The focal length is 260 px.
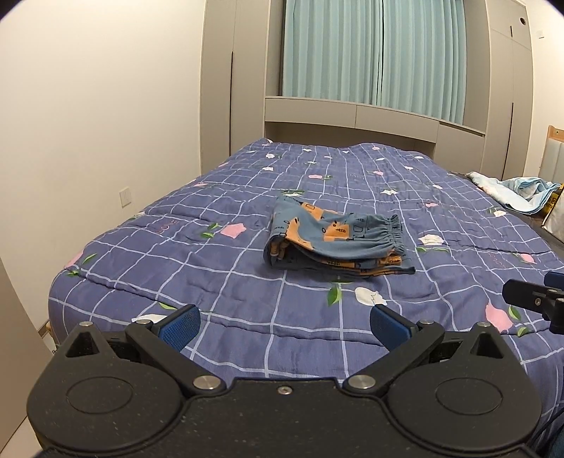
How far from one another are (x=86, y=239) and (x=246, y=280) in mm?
1211

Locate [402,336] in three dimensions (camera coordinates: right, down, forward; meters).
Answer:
(0.050, 0.040, 0.100)

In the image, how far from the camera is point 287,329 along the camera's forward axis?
9.88 inches

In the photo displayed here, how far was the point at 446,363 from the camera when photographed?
0.198ft

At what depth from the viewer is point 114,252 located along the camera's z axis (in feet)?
1.130

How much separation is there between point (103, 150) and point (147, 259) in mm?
1167

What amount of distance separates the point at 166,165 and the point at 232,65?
0.970 m

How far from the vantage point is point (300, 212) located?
15.96 inches

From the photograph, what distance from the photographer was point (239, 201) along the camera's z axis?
56.7 cm

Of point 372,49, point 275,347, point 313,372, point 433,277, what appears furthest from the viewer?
point 372,49

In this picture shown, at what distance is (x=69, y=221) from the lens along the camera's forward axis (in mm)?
931

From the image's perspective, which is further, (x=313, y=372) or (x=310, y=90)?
(x=310, y=90)

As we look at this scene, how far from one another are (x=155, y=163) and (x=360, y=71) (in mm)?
1923

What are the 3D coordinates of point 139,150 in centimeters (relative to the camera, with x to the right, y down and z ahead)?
(-88.4, -56.1, 135.4)

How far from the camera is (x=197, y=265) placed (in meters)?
0.337

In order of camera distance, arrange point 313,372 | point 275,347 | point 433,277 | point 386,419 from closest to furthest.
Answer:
1. point 386,419
2. point 313,372
3. point 275,347
4. point 433,277

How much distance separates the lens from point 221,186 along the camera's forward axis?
0.660 metres

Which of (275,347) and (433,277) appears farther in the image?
(433,277)

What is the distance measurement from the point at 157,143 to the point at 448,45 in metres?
2.731

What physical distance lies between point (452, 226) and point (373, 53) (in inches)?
88.74

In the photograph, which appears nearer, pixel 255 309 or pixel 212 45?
pixel 255 309

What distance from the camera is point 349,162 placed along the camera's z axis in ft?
3.599

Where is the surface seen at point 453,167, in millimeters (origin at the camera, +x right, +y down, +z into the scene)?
(1396, -634, 1804)
